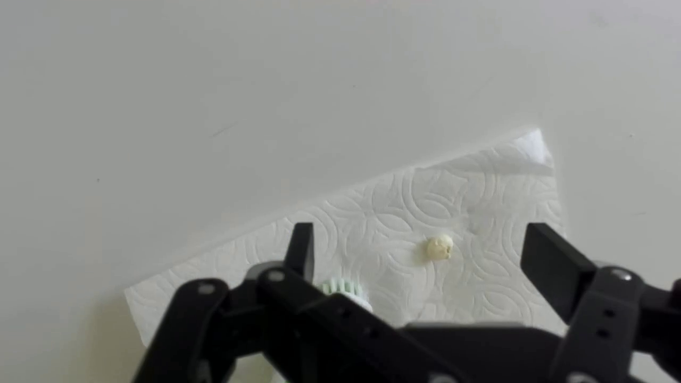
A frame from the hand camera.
[request] In this photo, does the spot at (114, 48) lie less than 0.15 m from the point the shot was taken from?
[reply] Nope
[request] How far off is the spot at (114, 48) from the spot at (304, 67) (meters)? Tell me briefly.
[reply] Going straight from the spot at (304, 67) to the spot at (114, 48) covers 0.106 m.
[request] Please report the distance between the lens and the spot at (391, 71). [meters] Tell me briefly.
[reply] The distance from the camera to the spot at (391, 71) is 0.225 m.
[request] The spot at (75, 38) is how far from the camera (meters)? Tell me briefly.
[reply] The camera sees the spot at (75, 38) at a depth of 0.216 m.
